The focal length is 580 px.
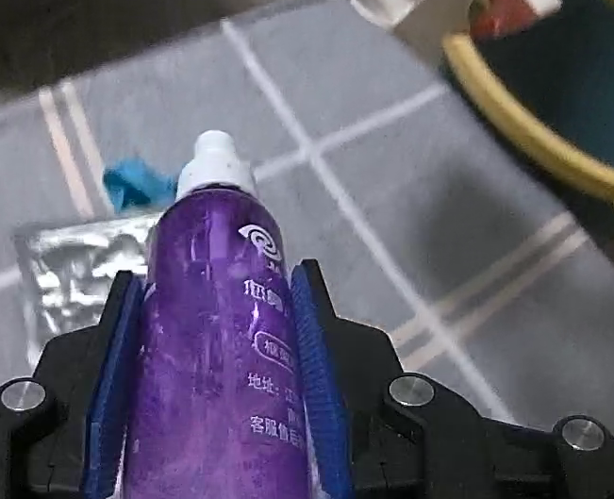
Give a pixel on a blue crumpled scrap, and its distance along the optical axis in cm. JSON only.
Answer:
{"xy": [136, 179], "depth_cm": 26.4}

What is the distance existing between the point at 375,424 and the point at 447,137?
0.981ft

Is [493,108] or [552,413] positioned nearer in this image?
[552,413]

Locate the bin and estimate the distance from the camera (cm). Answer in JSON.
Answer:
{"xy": [589, 85], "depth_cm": 51.5}

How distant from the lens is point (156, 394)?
9.3 cm

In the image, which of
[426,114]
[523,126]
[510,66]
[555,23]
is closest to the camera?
[523,126]

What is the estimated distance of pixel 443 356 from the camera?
0.951 feet

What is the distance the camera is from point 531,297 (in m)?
0.313

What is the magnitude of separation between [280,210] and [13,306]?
0.490ft

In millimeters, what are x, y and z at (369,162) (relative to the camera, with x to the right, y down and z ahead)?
(37, -50, 337)

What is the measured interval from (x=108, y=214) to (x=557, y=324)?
254mm

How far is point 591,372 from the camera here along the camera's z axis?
0.295 m

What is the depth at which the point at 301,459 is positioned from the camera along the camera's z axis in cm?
9.0

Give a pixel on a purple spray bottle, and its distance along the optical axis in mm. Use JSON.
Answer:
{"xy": [221, 368], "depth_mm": 94}

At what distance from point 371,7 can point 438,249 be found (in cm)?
15.5

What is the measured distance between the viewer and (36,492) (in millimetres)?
65

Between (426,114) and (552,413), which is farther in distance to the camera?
(426,114)

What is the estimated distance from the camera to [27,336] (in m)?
0.257

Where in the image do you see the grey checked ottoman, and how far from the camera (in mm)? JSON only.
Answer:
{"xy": [456, 274], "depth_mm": 313}

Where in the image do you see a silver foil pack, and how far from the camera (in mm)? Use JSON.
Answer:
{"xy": [79, 274], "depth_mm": 267}

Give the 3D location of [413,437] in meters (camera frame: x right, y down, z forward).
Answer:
(0.015, 0.026, 0.077)

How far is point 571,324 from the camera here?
307mm
